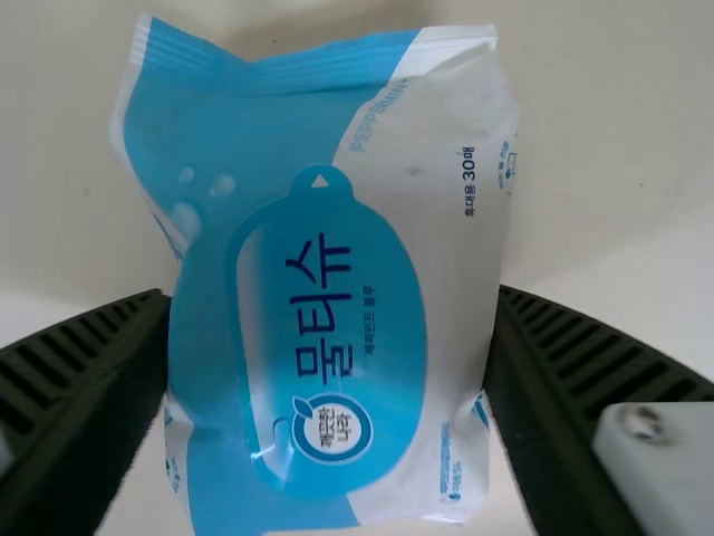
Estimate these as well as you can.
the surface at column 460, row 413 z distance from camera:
4.3 inches
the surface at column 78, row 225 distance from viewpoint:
5.0 inches
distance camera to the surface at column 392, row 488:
4.3 inches
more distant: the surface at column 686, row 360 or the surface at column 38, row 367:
the surface at column 686, row 360
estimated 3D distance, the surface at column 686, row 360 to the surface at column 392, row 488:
4.6 inches
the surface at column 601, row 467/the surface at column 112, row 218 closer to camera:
the surface at column 601, row 467
